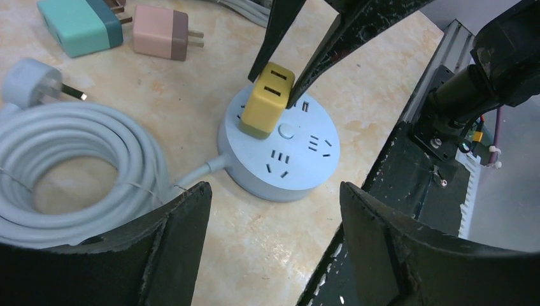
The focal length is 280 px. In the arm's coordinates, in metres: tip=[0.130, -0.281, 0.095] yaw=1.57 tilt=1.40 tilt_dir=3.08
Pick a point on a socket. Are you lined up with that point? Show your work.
Socket: pixel (284, 164)
Where the gripper would land if it went straight down: (236, 227)
Offset right in the picture ≈ 0.029 m
Offset up in the picture ≈ 0.047 m
Picture right, in the arm's axes = (cos(yaw), sin(yaw)) = (cos(1.57), sin(1.57)) = (0.001, 1.000)
Picture up, in the arm's axes = (-sin(yaw), cos(yaw)) = (-1.000, 0.001)
Move = offset right × picture right + offset up × picture up = 0.029 × (0.001, 1.000) + 0.047 × (-1.000, 0.001) = (-0.047, 0.029) m
Target = tip + move = (0.130, -0.281) + (-0.047, 0.029) = (0.083, -0.252) m
Length of the move = √((-0.047)² + 0.029²) = 0.055 m
Lined up (within 0.02 m)? 0.055 ≥ 0.02, so no
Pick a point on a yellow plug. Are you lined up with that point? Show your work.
Yellow plug: pixel (269, 98)
Where the gripper would land if it went straight down: (236, 227)
Offset right in the picture ≈ -0.002 m
Offset up in the picture ≈ 0.068 m
Picture right, in the arm's axes = (cos(yaw), sin(yaw)) = (cos(1.57), sin(1.57)) = (0.001, 1.000)
Picture up, in the arm's axes = (-sin(yaw), cos(yaw)) = (-1.000, 0.001)
Move = offset right × picture right + offset up × picture up = -0.002 × (0.001, 1.000) + 0.068 × (-1.000, 0.001) = (-0.068, -0.002) m
Target = tip + move = (0.130, -0.281) + (-0.068, -0.002) = (0.062, -0.283) m
Length of the move = √((-0.068)² + (-0.002)²) = 0.068 m
Lined up (within 0.02 m)? 0.068 ≥ 0.02, so no
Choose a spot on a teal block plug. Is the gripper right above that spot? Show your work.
Teal block plug: pixel (83, 23)
Where the gripper would land if it went straight down: (236, 227)
Offset right in the picture ≈ -0.141 m
Offset up in the picture ≈ 0.136 m
Picture right, in the arm's axes = (cos(yaw), sin(yaw)) = (cos(1.57), sin(1.57)) = (0.001, 1.000)
Picture up, in the arm's axes = (-sin(yaw), cos(yaw)) = (-1.000, 0.001)
Move = offset right × picture right + offset up × picture up = -0.141 × (0.001, 1.000) + 0.136 × (-1.000, 0.001) = (-0.136, -0.141) m
Target = tip + move = (0.130, -0.281) + (-0.136, -0.141) = (-0.006, -0.422) m
Length of the move = √((-0.136)² + (-0.141)²) = 0.196 m
Lined up (within 0.02 m)? 0.196 ≥ 0.02, so no
